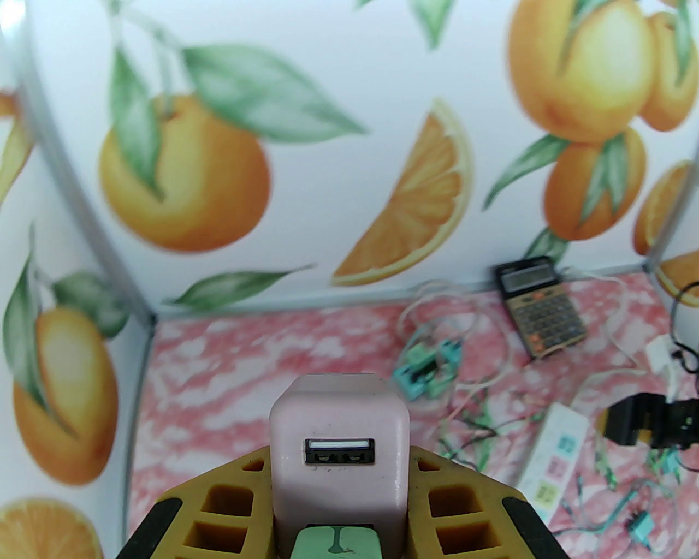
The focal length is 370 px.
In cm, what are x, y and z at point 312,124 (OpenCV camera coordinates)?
(-3.4, -20.2, 44.4)

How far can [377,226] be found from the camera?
1.901 ft

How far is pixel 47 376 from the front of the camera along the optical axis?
38.3 centimetres

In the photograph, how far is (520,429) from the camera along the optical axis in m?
0.476

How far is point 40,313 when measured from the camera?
0.387 m

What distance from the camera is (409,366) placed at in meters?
0.487

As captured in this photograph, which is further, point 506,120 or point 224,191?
point 224,191

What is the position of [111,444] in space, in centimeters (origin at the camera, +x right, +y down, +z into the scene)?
(-39.7, 28.5, 50.0)

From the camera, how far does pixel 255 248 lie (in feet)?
1.951

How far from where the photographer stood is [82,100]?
0.360 m

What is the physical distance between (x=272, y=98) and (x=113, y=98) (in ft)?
0.732

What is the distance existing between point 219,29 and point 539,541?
18.86 inches

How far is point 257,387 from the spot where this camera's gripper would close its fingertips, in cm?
50.0

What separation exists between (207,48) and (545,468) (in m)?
0.703

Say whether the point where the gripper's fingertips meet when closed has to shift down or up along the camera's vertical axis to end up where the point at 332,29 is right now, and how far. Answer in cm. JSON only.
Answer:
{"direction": "up", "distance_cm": 33.6}

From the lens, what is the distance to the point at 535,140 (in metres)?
0.462

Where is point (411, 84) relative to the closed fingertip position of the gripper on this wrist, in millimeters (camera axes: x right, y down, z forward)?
(96, -291, 315)

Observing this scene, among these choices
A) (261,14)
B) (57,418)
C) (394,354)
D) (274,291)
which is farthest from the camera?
(274,291)

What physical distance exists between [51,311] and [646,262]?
1239 mm

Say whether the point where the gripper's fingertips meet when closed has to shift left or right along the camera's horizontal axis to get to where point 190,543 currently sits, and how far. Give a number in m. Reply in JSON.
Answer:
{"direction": "left", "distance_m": 0.022}

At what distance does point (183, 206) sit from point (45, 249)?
0.775ft

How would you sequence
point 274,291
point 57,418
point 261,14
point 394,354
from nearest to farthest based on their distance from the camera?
1. point 261,14
2. point 57,418
3. point 394,354
4. point 274,291

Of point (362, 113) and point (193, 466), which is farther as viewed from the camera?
point (193, 466)

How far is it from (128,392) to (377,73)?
2.171 ft

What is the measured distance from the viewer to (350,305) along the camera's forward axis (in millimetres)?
658

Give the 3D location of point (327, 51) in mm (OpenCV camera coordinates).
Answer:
(-13, -270, 370)

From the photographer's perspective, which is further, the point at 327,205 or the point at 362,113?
the point at 327,205
